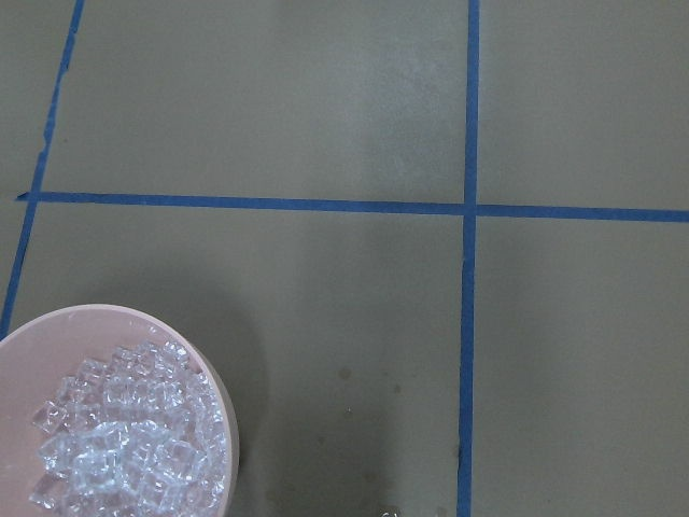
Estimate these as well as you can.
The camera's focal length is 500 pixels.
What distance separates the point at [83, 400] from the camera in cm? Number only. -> 38.5
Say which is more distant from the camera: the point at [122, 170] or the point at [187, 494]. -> point at [122, 170]
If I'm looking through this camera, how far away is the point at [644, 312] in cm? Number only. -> 38.7
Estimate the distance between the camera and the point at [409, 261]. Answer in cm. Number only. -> 41.8
